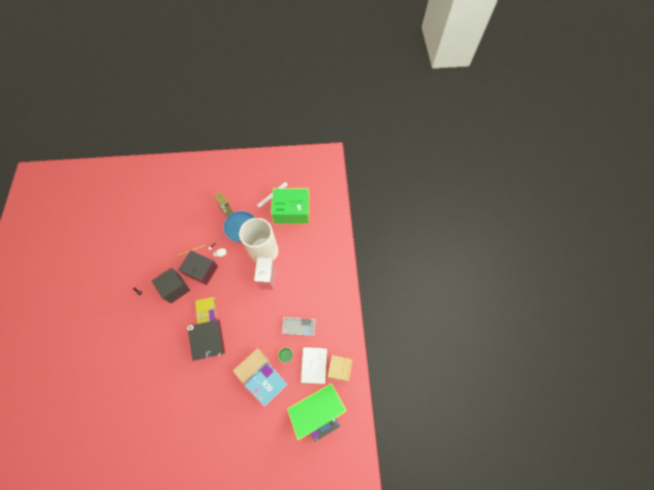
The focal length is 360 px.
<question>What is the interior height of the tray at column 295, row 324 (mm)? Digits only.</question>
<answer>8</answer>
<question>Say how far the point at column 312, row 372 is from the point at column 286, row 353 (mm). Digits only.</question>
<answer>77</answer>
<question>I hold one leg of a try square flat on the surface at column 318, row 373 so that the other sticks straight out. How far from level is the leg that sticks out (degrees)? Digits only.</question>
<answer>90</answer>
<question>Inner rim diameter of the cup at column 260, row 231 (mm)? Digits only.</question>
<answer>73</answer>
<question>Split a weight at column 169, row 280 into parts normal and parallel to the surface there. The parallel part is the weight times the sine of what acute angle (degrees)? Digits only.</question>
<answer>0</answer>
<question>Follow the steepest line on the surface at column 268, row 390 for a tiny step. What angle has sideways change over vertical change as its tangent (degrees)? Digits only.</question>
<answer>56</answer>
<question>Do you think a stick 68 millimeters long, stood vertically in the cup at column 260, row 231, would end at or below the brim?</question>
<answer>Yes.</answer>
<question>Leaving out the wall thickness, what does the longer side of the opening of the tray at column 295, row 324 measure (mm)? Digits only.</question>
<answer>73</answer>
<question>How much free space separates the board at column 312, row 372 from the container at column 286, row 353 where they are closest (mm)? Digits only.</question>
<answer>24</answer>
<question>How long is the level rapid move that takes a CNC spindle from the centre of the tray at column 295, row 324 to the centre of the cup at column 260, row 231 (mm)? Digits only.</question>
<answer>228</answer>
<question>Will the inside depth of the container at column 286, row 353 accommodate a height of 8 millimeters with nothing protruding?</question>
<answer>Yes.</answer>
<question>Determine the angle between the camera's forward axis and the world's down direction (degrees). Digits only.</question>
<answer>23</answer>
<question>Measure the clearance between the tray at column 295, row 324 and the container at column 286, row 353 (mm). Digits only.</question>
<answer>32</answer>
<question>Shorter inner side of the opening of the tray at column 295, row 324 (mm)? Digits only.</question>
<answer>34</answer>
